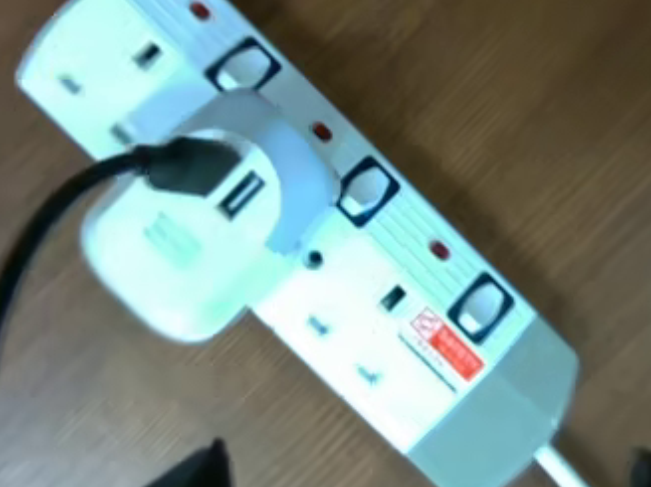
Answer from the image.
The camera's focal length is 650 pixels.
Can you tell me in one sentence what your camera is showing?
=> A white power strip with switches and small red lights lies on a brown wood-grain surface, with a white adapter plugged in and a black cable running from it.
I'm trying to figure out if the socket @ (395,319) or the white adapter @ (188,229) is closer to the camera. Which?
=> The white adapter.
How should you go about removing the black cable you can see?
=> Grip its connector and pull straight out.
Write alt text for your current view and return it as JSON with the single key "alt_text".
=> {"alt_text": "White multi-socket power strip on a brown wood-grain surface, holding a white plug adapter with a black cable attached"}
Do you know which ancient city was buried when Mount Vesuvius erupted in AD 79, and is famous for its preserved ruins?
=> Pompeii was buried by the eruption of Mount Vesuvius in AD 79.
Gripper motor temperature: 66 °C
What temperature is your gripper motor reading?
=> My gripper motor is reading 66 °C.
